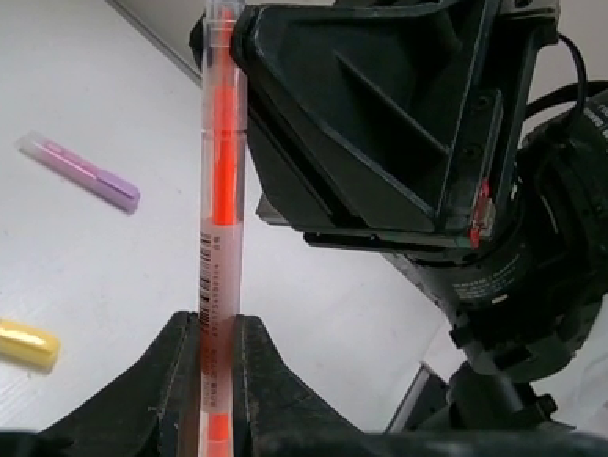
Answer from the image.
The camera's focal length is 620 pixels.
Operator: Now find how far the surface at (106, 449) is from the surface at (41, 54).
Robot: My estimate is 67.8 cm.
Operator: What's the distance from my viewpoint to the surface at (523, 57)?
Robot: 21.3 cm from the camera.
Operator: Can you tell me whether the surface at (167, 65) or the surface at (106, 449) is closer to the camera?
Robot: Closer: the surface at (106, 449)
